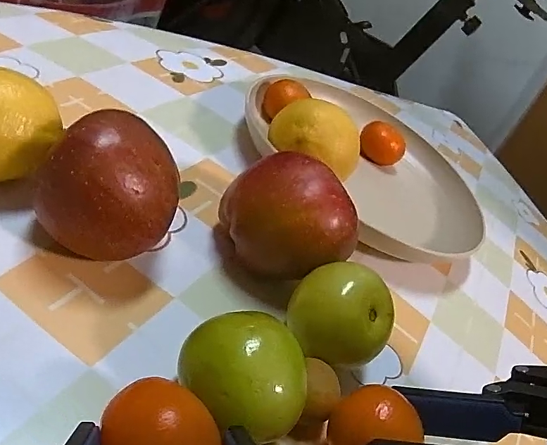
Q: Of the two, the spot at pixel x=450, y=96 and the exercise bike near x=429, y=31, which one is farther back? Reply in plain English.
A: It's the spot at pixel x=450, y=96.
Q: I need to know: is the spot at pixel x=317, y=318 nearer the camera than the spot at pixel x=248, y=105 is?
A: Yes
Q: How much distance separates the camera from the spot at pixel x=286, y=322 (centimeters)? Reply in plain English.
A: Looks like 23 centimetres.
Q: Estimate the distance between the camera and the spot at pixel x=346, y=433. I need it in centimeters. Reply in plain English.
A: Approximately 18 centimetres.
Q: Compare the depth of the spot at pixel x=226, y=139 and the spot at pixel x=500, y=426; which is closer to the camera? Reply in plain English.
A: The spot at pixel x=500, y=426 is closest.
